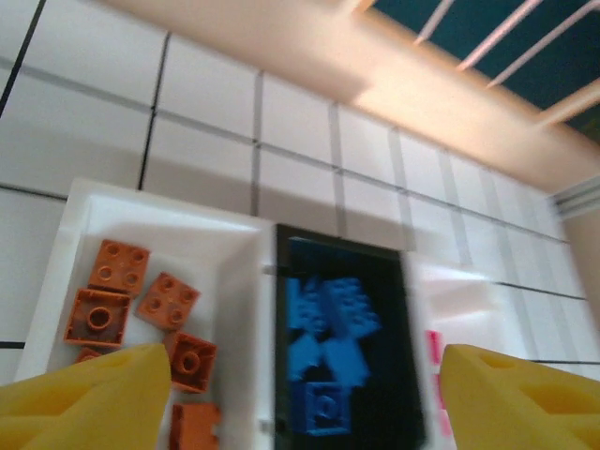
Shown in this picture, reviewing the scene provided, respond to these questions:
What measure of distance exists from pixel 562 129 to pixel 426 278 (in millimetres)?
377

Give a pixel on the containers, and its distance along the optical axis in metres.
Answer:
[169,212], 0.218 metres

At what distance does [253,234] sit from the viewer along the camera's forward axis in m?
0.244

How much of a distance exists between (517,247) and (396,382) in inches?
15.54

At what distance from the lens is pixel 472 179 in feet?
1.843

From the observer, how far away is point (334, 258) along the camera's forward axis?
0.287 meters

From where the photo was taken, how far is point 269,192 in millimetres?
357

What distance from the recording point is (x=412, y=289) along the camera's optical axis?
295 millimetres

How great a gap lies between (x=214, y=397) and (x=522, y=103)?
507mm

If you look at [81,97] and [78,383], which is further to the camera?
[81,97]

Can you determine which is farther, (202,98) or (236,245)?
(202,98)

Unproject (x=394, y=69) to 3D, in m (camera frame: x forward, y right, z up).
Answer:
(0.426, 0.111, 0.181)

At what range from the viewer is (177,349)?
249mm

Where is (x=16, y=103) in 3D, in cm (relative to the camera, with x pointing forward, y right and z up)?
(26.9, -20.7, 9.1)

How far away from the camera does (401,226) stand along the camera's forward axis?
1.437ft

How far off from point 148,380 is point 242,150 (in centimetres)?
29.7

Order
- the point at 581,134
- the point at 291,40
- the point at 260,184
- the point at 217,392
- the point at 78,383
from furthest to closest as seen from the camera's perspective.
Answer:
the point at 581,134 > the point at 291,40 > the point at 260,184 > the point at 217,392 > the point at 78,383

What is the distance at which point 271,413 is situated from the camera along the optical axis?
20.3cm
